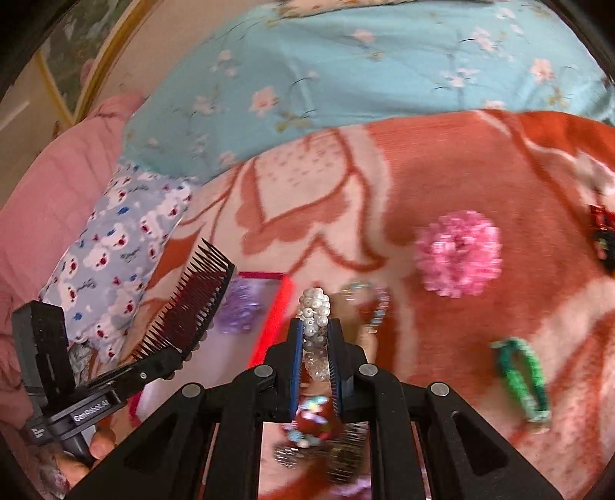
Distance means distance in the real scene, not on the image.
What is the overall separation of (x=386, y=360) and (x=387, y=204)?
21.3cm

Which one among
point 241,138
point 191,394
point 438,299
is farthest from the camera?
point 241,138

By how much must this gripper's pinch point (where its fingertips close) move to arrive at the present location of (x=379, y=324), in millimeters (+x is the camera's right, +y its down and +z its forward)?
(71, 28, 111)

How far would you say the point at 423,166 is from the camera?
0.310 meters

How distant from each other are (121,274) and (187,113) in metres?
0.404

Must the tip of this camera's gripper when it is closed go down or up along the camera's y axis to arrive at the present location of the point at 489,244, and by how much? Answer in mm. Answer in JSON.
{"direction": "up", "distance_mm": 55}

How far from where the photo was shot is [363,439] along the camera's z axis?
16.6 centimetres

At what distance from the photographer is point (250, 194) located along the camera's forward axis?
0.464 m

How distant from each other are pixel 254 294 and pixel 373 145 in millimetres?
294

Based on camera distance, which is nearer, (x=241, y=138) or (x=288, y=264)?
(x=288, y=264)

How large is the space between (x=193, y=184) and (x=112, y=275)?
0.345 m

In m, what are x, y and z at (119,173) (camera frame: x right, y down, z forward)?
(-0.595, -0.279, 0.509)

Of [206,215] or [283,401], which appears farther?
[206,215]

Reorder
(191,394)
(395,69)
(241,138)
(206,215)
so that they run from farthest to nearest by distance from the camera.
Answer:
(206,215) → (241,138) → (395,69) → (191,394)

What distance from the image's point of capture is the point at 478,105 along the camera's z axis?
27.5 centimetres

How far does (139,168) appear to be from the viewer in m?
0.529

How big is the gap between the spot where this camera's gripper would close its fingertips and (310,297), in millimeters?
20

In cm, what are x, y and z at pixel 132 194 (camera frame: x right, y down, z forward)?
(-47.2, -18.3, 46.9)

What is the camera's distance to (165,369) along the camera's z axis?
15.9 cm

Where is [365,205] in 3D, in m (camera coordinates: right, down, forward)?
(0.080, -0.086, 0.338)

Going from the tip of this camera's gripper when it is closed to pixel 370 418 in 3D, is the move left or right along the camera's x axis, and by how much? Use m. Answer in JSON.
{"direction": "right", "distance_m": 0.019}

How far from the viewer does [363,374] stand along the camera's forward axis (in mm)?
78

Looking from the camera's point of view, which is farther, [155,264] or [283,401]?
[155,264]

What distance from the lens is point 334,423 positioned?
192 millimetres

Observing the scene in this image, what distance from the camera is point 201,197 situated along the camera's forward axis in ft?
1.835

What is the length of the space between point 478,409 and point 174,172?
795 millimetres

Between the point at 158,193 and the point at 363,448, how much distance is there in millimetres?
679
